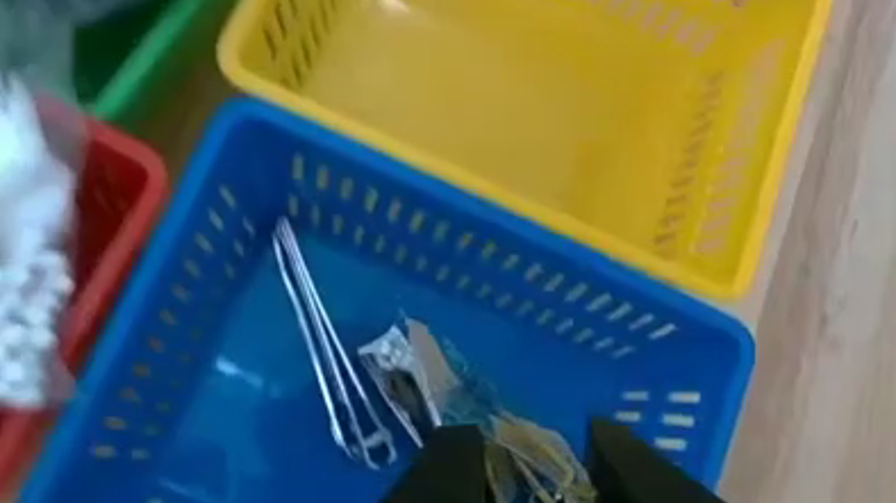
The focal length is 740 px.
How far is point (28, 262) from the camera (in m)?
0.15
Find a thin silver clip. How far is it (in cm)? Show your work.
Position in the image: (369, 447)
Endpoints: (273, 249), (377, 467)
Span in the image = √((377 - 273)² + (467 - 249)²) = 242 px
True span ≈ 7.4 cm
Depth = focal length · true span / span in the image = 740 · 7.4 / 242 = 22.6 cm
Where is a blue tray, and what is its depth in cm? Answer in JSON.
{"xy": [194, 490], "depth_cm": 21.3}
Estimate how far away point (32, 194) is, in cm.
15.6
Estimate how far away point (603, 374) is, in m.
0.24
